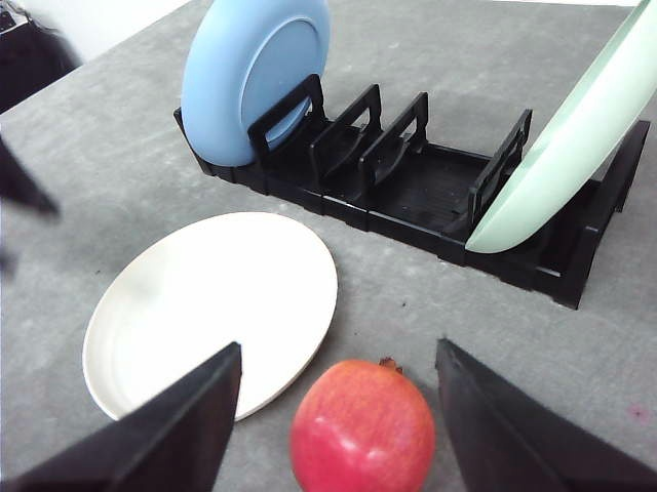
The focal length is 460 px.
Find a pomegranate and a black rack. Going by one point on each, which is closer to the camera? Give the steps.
Pomegranate: pixel (361, 435), depth ≈ 22.4 cm
Black rack: pixel (395, 185), depth ≈ 43.7 cm
Comparison: 22.4 < 43.7
Closer: pomegranate
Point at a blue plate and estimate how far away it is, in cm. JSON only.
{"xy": [257, 48], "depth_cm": 37.2}
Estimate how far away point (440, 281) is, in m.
0.361
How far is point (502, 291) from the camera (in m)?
0.344
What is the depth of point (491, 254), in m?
0.340
